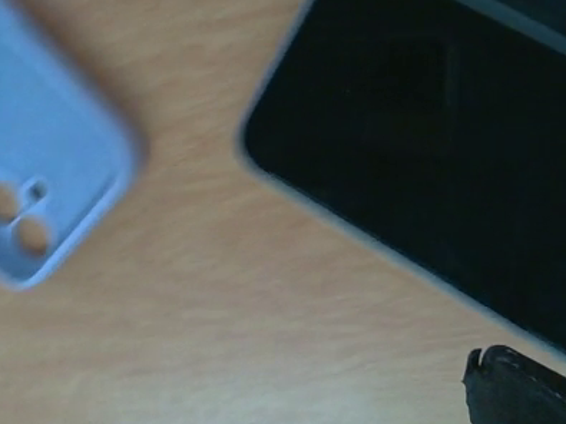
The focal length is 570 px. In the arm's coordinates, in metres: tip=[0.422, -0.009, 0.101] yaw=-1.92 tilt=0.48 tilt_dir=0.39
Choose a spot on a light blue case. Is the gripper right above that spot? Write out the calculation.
Light blue case: at (7, 116)
Going straight down, the gripper lands at: (300, 255)
Error right in the image ≈ -0.103 m
Error up in the image ≈ 0.043 m
Image right, in the arm's axes = (cos(yaw), sin(yaw)) = (cos(-1.92), sin(-1.92)) = (-0.342, -0.940)
Image up, in the arm's axes = (-sin(yaw), cos(yaw)) = (0.940, -0.342)
Move = error right × image right + error up × image up = -0.103 × (-0.342, -0.940) + 0.043 × (0.940, -0.342) = (0.076, 0.082) m
Goal = tip + move = (0.422, -0.009) + (0.076, 0.082) = (0.498, 0.073) m
Length of the move = √(0.076² + 0.082²) = 0.112 m
Lined up (within 0.02 m)? 0.112 ≥ 0.02, so no
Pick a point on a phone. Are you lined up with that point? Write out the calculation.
Phone: at (479, 143)
Going straight down, the gripper lands at: (300, 255)
Error right in the image ≈ 0.050 m
Error up in the image ≈ 0.036 m
Image right, in the arm's axes = (cos(yaw), sin(yaw)) = (cos(-1.92), sin(-1.92)) = (-0.342, -0.940)
Image up, in the arm's axes = (-sin(yaw), cos(yaw)) = (0.940, -0.342)
Move = error right × image right + error up × image up = 0.050 × (-0.342, -0.940) + 0.036 × (0.940, -0.342) = (0.017, -0.059) m
Goal = tip + move = (0.422, -0.009) + (0.017, -0.059) = (0.439, -0.068) m
Length of the move = √(0.017² + (-0.059)²) = 0.061 m
Lined up (within 0.02 m)? 0.061 ≥ 0.02, so no
